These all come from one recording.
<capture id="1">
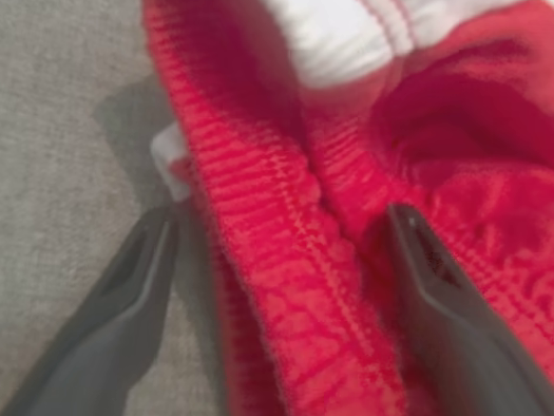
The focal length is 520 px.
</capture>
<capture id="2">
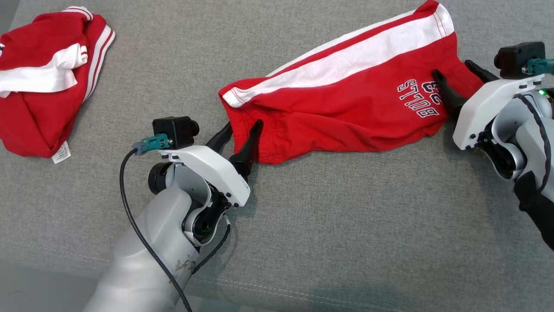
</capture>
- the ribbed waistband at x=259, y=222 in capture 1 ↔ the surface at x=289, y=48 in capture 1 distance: 32mm
